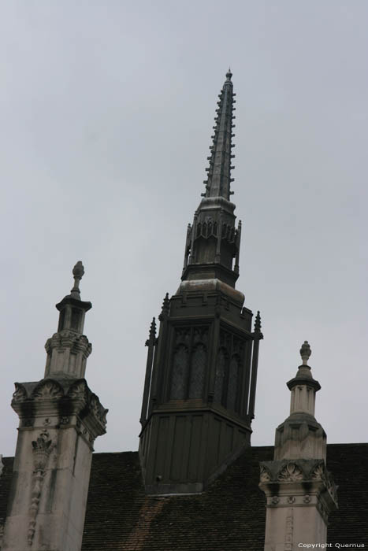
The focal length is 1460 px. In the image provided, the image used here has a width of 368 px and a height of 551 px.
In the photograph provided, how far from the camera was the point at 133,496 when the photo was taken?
3753 centimetres

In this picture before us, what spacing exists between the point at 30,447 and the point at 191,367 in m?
17.2

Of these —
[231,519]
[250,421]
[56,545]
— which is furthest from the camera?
[250,421]

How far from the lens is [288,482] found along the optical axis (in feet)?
77.2

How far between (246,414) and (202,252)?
17.9ft

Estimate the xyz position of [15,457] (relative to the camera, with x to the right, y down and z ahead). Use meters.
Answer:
(-2.76, 2.99, 23.89)

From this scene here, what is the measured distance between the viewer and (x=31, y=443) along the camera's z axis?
23797mm

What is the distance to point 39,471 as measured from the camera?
922 inches

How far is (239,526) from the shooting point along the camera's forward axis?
33.5 metres

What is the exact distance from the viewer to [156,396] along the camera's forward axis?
4041 centimetres

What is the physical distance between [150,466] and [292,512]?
1601 cm

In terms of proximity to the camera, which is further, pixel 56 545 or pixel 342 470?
pixel 342 470

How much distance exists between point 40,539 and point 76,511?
1.00 m

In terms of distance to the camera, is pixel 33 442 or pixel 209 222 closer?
pixel 33 442

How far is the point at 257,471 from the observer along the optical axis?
123 feet

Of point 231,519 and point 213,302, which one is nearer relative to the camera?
point 231,519

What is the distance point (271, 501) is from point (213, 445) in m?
15.8

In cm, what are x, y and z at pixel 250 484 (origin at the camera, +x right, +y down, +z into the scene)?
(168, 526, 3666)

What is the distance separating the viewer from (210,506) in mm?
35844

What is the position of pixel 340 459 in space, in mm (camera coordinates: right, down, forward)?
(3979, 4693, 37188)

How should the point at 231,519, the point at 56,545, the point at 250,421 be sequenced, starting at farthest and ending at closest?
the point at 250,421 > the point at 231,519 > the point at 56,545

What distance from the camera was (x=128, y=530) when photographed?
34.9m

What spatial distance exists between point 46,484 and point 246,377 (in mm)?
18362
